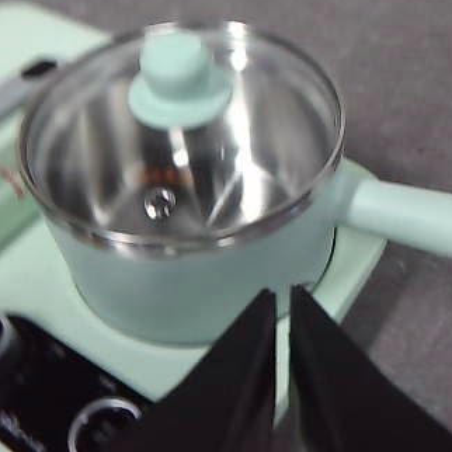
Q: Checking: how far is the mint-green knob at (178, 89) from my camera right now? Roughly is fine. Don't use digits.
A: two hundred eighty-seven millimetres
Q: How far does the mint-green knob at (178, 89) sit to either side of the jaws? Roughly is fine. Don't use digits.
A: forty-six millimetres to the left
